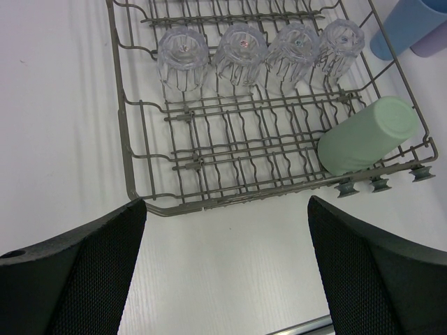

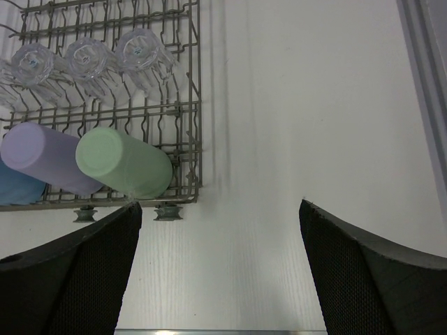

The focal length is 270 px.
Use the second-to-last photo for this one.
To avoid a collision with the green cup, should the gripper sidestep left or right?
left
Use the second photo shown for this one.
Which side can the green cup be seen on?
left
